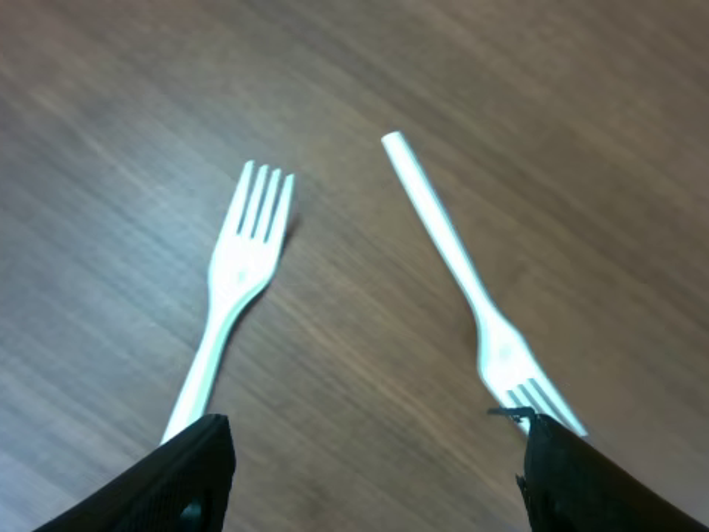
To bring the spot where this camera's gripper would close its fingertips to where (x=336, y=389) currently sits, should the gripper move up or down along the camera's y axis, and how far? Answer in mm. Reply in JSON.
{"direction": "down", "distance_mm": 20}

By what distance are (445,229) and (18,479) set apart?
20.5cm

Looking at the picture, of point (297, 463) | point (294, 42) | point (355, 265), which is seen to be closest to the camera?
point (297, 463)

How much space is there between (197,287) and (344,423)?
0.088m

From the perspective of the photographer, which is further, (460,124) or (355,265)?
(460,124)

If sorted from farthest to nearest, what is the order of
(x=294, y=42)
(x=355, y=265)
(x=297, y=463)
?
(x=294, y=42)
(x=355, y=265)
(x=297, y=463)

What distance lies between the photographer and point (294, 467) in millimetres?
201

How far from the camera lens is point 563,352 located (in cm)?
23.0

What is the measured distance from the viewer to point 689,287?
248 millimetres

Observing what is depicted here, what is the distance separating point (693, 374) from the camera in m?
0.236

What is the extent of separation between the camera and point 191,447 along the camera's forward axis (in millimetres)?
79

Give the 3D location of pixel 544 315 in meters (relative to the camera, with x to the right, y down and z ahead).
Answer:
(0.095, 0.025, 0.233)

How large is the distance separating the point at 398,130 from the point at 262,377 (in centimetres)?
13.8

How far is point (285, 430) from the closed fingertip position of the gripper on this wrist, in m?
0.120

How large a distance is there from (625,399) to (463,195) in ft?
0.425

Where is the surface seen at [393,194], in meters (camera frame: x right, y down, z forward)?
(0.020, -0.035, 0.238)

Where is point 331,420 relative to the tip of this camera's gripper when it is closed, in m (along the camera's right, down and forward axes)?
(-0.014, 0.033, 0.113)

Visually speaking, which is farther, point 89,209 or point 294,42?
point 294,42

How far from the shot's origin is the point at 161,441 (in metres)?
0.198

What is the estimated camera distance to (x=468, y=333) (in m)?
0.226

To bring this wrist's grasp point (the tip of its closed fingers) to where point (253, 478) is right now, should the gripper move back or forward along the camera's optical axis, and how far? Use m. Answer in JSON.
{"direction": "forward", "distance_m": 0.104}

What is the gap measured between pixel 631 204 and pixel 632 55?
100 millimetres

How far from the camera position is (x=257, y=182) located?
0.230 m

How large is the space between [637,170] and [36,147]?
30.5 cm

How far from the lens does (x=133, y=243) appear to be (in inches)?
8.49

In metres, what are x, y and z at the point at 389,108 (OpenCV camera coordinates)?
(0.018, -0.082, 0.249)

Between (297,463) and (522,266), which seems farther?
(522,266)
